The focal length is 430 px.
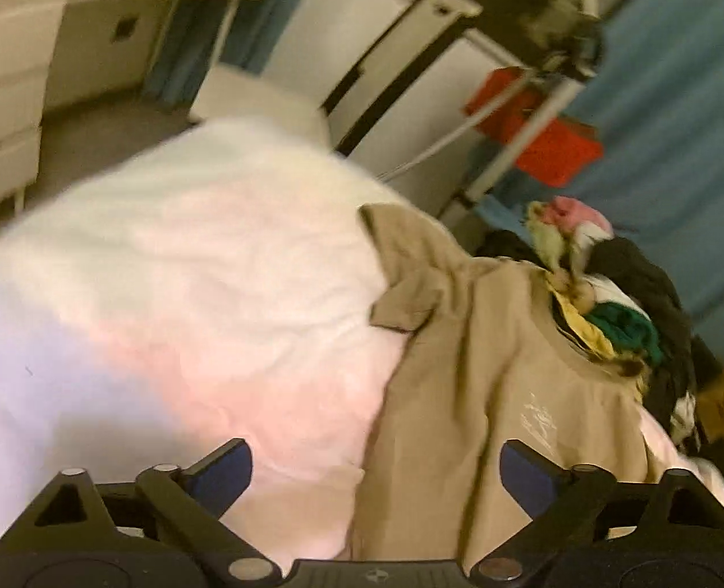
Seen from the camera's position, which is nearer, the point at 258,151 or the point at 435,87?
the point at 258,151

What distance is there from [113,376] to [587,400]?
0.392 m

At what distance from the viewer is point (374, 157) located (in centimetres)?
167.0

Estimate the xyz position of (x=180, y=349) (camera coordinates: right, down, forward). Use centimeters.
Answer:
(-9.6, 2.8, 21.3)

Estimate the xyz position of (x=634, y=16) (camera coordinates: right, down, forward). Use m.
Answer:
(0.862, -0.939, 0.965)

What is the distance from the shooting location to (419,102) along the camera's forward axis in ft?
4.943

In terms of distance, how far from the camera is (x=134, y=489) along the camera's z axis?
81 mm

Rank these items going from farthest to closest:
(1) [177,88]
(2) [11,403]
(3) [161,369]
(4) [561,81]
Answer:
(1) [177,88], (4) [561,81], (3) [161,369], (2) [11,403]

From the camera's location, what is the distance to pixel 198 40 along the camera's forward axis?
1.489 metres

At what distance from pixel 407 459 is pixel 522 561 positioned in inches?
7.57

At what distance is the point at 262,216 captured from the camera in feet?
1.025

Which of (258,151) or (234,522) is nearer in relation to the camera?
(234,522)

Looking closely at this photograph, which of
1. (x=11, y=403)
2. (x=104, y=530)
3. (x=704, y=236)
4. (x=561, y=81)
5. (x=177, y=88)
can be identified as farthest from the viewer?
(x=177, y=88)

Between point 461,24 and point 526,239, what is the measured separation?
0.631 m

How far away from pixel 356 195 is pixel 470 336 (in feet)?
0.557

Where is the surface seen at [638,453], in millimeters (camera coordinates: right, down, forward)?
(289, 159, 357)

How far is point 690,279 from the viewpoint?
51.42 inches

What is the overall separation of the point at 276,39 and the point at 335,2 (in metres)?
0.295

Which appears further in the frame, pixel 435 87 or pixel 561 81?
pixel 435 87

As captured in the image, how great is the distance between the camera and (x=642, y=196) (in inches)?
49.92

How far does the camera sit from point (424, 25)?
3.233 feet

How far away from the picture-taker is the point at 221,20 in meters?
1.439

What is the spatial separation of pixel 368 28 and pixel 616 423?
65.18 inches
